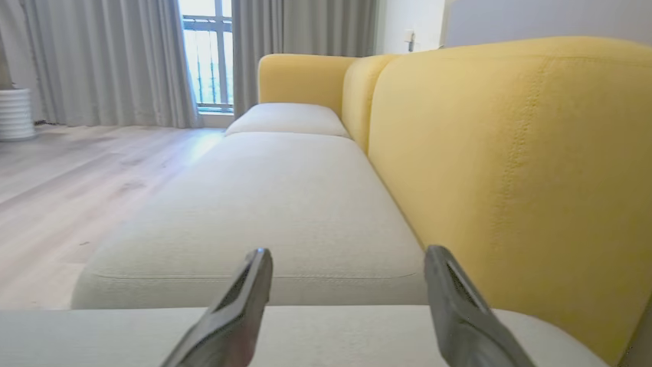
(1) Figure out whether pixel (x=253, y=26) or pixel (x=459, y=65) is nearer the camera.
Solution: Pixel (x=459, y=65).
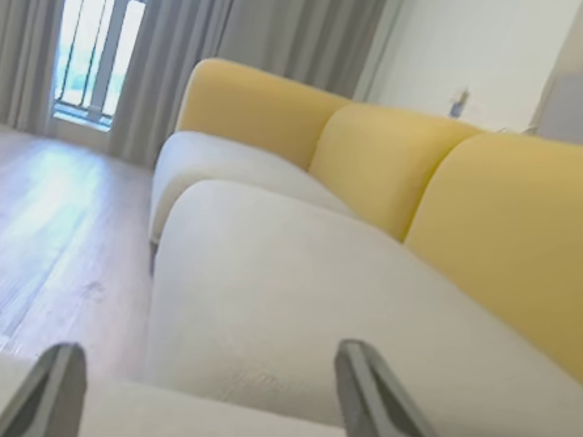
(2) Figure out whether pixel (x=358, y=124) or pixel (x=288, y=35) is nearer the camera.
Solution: Pixel (x=358, y=124).
